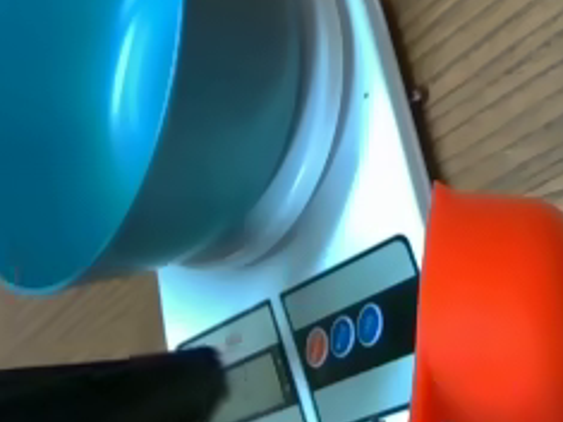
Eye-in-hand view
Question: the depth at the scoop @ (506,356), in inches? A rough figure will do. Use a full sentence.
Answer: The scoop @ (506,356) has a depth from the camera of 5 inches.

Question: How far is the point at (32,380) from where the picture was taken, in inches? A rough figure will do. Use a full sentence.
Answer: The point at (32,380) is at a depth of 9 inches.

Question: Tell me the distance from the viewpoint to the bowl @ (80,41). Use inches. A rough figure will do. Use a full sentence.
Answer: Measured from the camera, the bowl @ (80,41) is 14 inches away.

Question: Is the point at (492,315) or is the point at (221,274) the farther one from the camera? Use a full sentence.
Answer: Measured from the camera, the farther of the point at (492,315) and the point at (221,274) is the point at (221,274).

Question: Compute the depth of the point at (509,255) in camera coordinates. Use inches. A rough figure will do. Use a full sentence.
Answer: In camera coordinates, the point at (509,255) has a depth of 5 inches.

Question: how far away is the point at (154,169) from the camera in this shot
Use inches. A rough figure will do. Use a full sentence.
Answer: Measured from the camera, the point at (154,169) is 9 inches away.

